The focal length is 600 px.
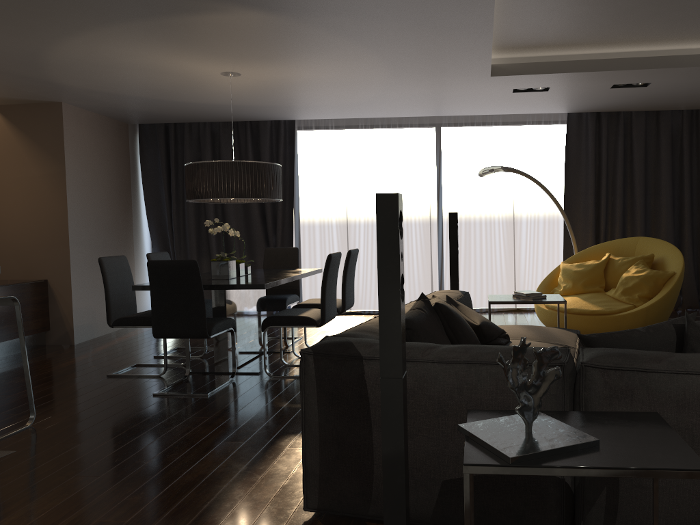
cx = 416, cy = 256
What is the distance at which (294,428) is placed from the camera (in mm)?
3512

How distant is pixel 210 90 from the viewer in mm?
5765

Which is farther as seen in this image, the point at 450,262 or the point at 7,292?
the point at 7,292

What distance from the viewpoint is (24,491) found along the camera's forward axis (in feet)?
8.93

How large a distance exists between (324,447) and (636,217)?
614cm

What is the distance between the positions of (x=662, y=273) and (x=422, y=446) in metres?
3.96

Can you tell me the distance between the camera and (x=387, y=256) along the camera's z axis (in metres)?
1.87

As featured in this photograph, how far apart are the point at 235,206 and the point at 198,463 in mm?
5189

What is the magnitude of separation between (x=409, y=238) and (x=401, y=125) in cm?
148

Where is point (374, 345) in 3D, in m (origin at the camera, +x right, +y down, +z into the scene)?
(-0.16, 0.36, 2.40)

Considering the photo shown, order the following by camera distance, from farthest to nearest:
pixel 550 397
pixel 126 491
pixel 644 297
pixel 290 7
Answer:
pixel 644 297
pixel 290 7
pixel 126 491
pixel 550 397

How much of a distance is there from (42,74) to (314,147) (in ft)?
11.1

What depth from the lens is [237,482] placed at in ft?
9.11

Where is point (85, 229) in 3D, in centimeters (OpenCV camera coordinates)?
(-357, -29, 651)

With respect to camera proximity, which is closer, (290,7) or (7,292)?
(290,7)

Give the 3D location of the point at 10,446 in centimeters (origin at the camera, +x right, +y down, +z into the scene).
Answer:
(-223, 104, 330)

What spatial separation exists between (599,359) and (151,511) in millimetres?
1922

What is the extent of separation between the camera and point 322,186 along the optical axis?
25.9 ft

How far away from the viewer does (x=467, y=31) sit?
13.7 ft

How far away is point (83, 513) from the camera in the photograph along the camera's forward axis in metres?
2.50

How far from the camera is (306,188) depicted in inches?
313

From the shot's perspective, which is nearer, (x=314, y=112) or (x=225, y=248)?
(x=314, y=112)

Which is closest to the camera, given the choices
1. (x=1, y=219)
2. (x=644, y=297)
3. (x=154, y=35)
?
(x=154, y=35)
